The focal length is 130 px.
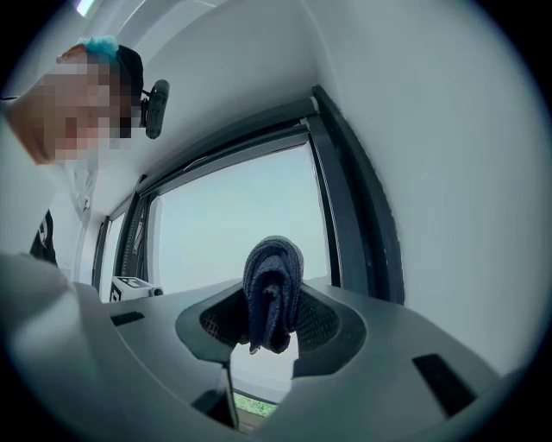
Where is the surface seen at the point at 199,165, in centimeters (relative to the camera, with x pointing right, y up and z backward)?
(-23.0, 16.0, -34.4)

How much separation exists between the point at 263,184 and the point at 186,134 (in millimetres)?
349

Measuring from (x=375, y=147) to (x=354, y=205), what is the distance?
80mm

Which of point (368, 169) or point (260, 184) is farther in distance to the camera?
point (260, 184)

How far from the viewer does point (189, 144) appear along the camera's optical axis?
0.41m

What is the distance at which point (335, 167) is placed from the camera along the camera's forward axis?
0.614 feet

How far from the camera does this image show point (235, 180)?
0.41 meters

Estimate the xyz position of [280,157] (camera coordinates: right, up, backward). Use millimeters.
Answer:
(14, 183, -370)

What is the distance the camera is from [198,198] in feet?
1.47

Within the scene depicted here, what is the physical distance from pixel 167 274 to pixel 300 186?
62.8 centimetres

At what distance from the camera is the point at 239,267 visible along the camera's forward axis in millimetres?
349

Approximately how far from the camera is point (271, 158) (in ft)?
1.24

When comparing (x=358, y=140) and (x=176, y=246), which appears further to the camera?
(x=176, y=246)

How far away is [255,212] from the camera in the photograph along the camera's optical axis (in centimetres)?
36.5

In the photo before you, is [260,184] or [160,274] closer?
[260,184]

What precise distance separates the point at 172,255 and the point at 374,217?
0.64 metres

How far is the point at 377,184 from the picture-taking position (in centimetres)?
13.3
